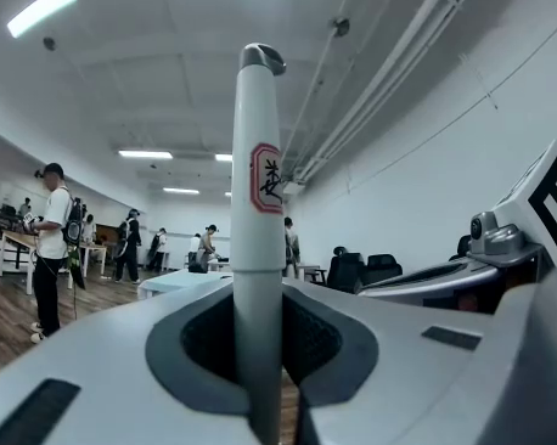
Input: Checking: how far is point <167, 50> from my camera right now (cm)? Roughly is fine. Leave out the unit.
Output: 160
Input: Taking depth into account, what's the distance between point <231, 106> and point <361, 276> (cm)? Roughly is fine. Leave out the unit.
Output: 340
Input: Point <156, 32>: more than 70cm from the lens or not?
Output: Yes.
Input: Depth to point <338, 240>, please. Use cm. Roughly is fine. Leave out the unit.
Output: 357
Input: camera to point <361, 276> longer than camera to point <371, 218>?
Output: No.
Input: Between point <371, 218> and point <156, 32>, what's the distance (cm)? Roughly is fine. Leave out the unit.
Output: 407
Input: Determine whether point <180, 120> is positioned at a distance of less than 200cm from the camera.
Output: No.
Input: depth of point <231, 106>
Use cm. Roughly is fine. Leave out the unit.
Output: 289
